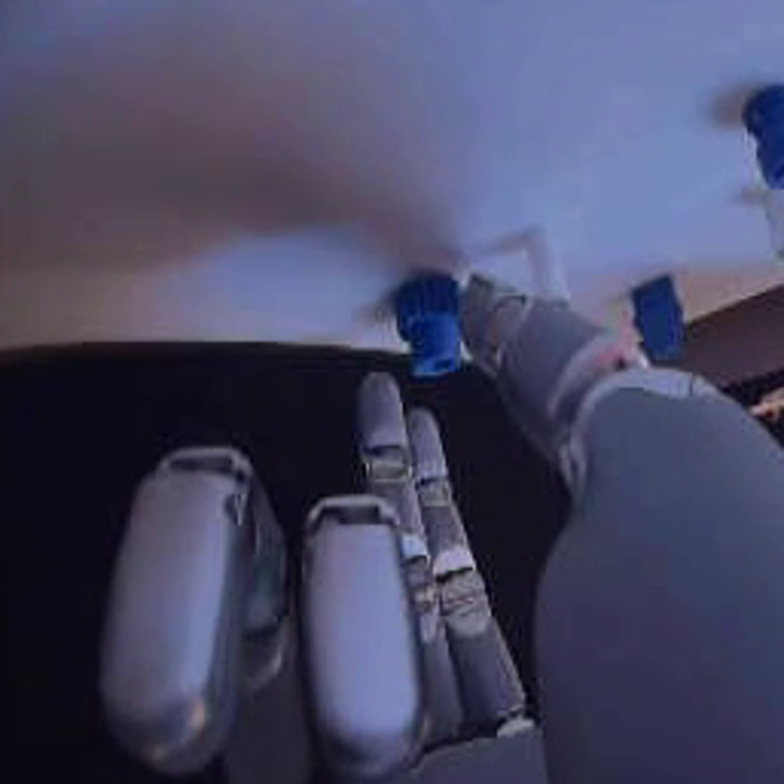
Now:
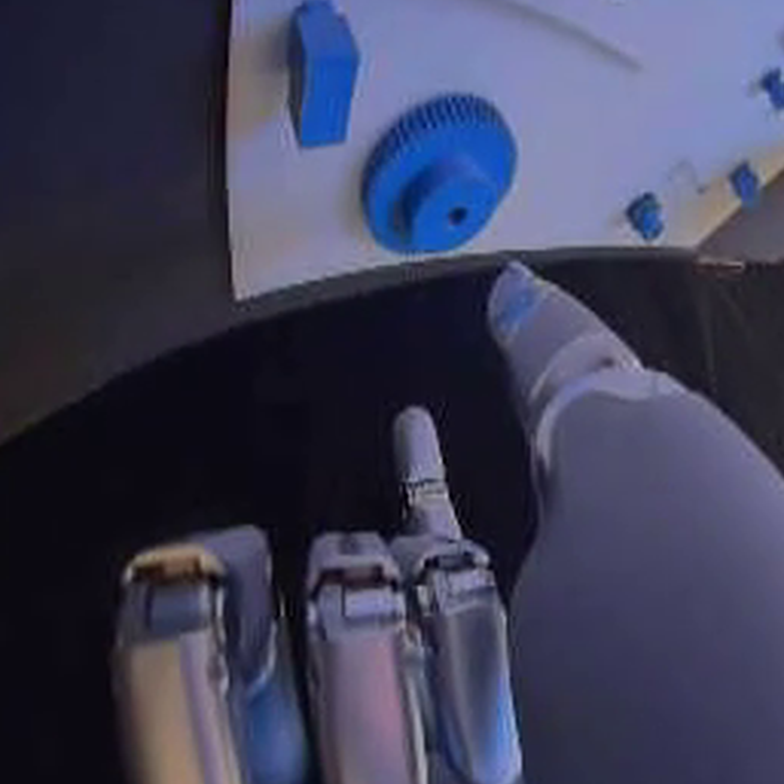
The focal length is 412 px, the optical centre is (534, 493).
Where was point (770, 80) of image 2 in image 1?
[776, 110]
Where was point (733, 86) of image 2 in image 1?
[690, 76]
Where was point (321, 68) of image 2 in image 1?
moved
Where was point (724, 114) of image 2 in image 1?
[653, 147]
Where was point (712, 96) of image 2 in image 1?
[629, 72]
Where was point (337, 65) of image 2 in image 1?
moved
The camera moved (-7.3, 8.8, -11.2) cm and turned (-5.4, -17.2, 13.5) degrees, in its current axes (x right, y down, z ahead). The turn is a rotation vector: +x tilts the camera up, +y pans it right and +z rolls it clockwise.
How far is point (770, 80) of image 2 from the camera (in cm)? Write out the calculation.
Match in image 1: (776, 110)
Lens distortion: too large to triangulate
Depth ≈ 15.8 cm
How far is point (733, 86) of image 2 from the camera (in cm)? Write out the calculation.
Match in image 1: (690, 76)
Lens distortion: too large to triangulate
Depth ≈ 16.0 cm
